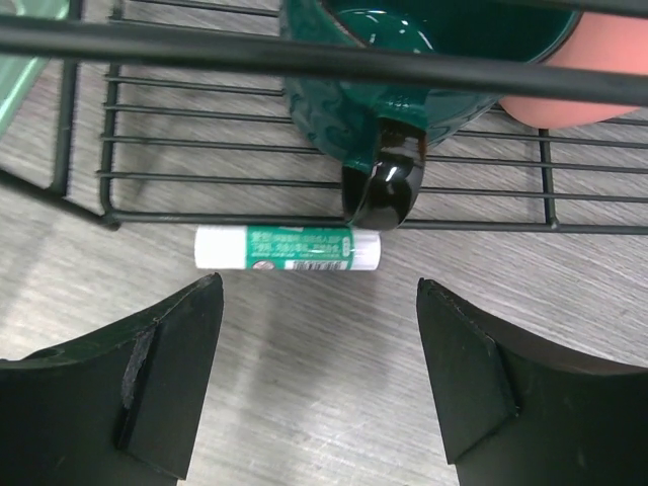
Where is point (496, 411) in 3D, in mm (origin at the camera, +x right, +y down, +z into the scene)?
(35, 35, 81)

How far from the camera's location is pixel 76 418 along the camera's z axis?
0.208 feet

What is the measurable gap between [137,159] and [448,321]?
0.155 metres

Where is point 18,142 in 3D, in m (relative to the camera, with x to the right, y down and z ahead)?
(-0.139, -0.045, 0.178)

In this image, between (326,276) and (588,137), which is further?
(588,137)

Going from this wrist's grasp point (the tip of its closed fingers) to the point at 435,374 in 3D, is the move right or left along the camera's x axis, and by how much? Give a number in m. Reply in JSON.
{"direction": "right", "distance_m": 0.038}

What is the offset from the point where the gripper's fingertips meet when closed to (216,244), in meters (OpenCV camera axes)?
(-0.043, -0.017, 0.018)

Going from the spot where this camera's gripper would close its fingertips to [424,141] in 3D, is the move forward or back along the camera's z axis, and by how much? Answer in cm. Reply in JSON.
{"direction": "back", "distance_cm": 3.6}

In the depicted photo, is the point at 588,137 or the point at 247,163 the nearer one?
the point at 247,163

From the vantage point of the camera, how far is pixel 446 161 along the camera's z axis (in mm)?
202

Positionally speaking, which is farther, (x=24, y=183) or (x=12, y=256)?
(x=12, y=256)

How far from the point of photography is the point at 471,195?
20.7 cm

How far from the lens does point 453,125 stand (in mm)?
135

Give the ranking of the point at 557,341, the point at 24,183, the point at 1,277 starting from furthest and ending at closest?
1. the point at 557,341
2. the point at 1,277
3. the point at 24,183

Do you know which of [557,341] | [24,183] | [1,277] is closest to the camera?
[24,183]

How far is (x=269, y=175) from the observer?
0.193 m

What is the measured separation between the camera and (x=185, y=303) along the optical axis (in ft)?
0.376

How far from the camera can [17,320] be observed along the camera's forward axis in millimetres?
170

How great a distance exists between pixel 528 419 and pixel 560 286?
0.168 m

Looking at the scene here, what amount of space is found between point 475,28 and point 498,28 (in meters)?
0.017

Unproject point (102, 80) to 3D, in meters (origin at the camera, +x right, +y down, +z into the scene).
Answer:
(-0.106, -0.077, 0.187)

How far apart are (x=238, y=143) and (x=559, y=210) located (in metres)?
0.171

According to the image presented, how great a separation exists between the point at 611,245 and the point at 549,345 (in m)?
0.172

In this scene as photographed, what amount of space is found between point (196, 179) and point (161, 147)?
0.091 ft

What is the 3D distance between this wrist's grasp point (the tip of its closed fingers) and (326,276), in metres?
0.043

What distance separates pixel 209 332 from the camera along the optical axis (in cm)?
13.3

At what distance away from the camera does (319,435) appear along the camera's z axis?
18.3 centimetres
